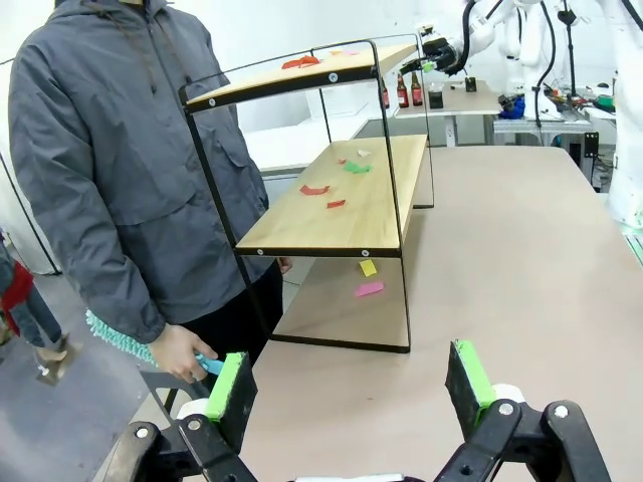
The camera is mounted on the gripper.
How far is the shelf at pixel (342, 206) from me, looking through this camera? Looks like 46.5cm.
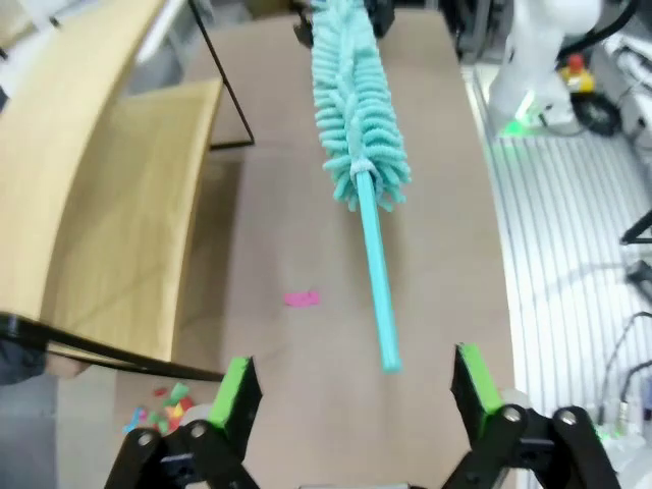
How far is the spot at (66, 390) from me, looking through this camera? Looks like 136.7cm.
